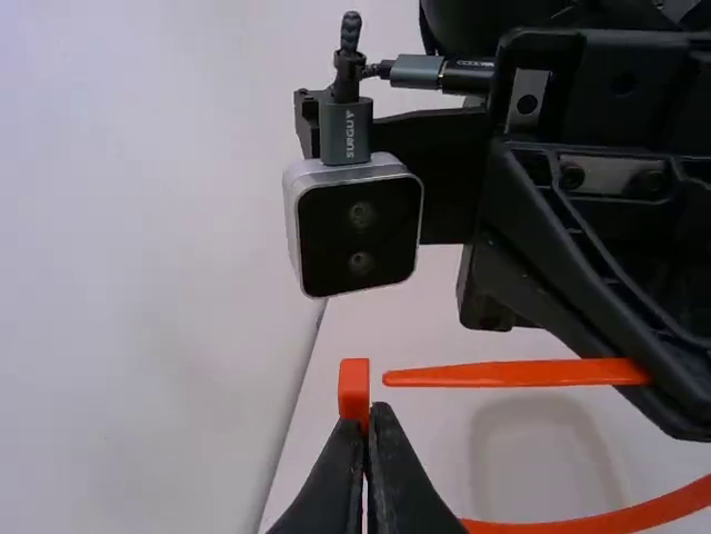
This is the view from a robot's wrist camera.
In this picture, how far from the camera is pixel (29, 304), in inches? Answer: 13.6 inches.
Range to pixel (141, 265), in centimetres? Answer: 46.5 centimetres.
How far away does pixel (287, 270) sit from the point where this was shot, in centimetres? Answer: 77.5 centimetres.
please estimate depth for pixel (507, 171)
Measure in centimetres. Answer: 11.8 centimetres.
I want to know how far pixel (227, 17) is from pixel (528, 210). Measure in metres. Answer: 0.870 metres.
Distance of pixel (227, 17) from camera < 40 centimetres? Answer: No.
